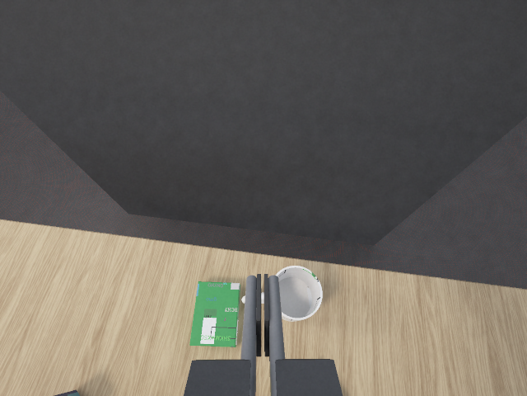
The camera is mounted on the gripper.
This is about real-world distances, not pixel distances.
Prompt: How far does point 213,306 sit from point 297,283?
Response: 0.135 m.

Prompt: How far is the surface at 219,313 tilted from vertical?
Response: 90 deg.

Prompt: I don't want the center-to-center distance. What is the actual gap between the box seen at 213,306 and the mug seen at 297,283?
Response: 0.008 m.

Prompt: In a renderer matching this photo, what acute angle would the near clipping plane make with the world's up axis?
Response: 63 deg.

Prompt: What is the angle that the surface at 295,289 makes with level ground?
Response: 0 deg.

